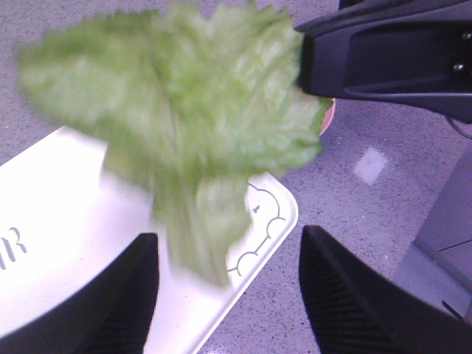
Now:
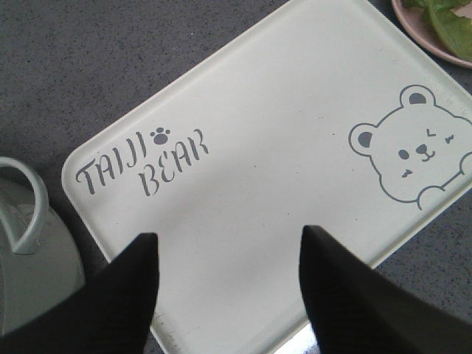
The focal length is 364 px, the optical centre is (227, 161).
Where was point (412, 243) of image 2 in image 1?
[235, 309]
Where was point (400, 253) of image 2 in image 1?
[225, 321]
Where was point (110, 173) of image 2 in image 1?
out of view
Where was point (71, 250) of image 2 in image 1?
out of view
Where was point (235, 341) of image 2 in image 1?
out of view
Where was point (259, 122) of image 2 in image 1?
[83, 212]
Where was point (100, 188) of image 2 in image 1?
out of view
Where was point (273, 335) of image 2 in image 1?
out of view
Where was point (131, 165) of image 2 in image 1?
out of view
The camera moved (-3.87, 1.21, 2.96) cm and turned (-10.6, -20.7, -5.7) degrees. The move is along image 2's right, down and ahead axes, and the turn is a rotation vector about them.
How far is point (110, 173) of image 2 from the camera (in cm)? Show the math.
Match in image 1: out of view, so can't triangulate
Depth ≈ 37.8 cm
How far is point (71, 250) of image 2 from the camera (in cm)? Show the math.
Match in image 1: out of view, so can't triangulate
Depth ≈ 32.0 cm
